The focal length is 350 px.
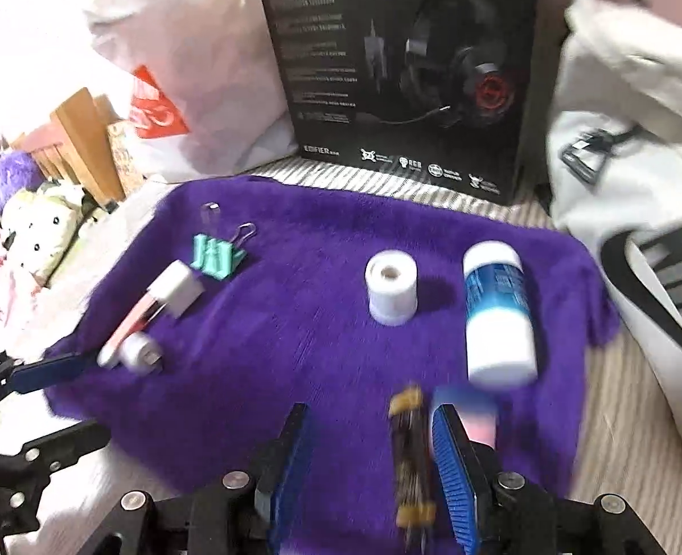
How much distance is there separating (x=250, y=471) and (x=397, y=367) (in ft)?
0.41

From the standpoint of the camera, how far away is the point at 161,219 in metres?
0.28

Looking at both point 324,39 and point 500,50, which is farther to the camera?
point 324,39

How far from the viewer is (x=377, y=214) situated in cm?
23.7

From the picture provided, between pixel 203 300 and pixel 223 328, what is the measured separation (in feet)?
0.11

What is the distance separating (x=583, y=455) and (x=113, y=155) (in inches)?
38.35

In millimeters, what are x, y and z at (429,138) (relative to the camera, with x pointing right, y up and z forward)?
(67, 113, 258)

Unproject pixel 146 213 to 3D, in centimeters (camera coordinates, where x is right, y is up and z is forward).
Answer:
(-22.7, 8.1, 36.2)

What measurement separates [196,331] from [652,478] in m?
0.31

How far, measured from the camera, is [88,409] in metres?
0.20

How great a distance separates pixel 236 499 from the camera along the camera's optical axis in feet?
0.22

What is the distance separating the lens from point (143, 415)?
19.6 cm

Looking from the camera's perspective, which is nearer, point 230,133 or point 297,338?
point 297,338

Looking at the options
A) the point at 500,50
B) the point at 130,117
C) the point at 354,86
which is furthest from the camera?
the point at 130,117

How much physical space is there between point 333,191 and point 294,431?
0.18 metres

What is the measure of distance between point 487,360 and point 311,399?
0.10 m

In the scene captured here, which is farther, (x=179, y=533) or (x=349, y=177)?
(x=349, y=177)

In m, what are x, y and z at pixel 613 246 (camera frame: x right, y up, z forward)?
(0.160, 0.025, 0.162)

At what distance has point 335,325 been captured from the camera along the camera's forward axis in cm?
21.4

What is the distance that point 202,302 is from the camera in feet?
0.81

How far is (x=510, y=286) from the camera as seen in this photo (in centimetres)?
17.1

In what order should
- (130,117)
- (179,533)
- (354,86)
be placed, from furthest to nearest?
(130,117) > (354,86) > (179,533)

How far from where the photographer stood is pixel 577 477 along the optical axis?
13.3cm
